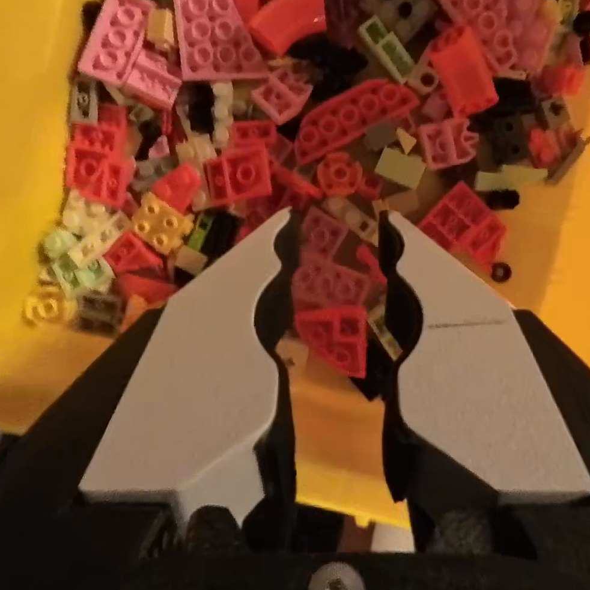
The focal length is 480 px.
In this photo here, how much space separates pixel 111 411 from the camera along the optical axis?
80 millimetres

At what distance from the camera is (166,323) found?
9.6 cm

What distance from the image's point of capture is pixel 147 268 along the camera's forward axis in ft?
0.61

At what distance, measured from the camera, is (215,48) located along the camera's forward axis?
16.9 cm

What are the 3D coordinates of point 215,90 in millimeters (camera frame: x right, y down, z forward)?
(-27, -74, 170)

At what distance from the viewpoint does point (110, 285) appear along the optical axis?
0.614ft

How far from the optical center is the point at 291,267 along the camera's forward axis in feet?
0.42

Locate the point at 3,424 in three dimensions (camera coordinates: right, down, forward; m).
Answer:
(-0.080, 0.035, 0.148)

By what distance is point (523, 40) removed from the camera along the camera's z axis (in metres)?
0.15

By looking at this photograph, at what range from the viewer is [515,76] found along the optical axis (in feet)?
0.52

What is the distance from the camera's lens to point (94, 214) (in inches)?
7.22

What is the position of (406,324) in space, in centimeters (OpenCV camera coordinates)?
(2.4, 0.6, 10.0)
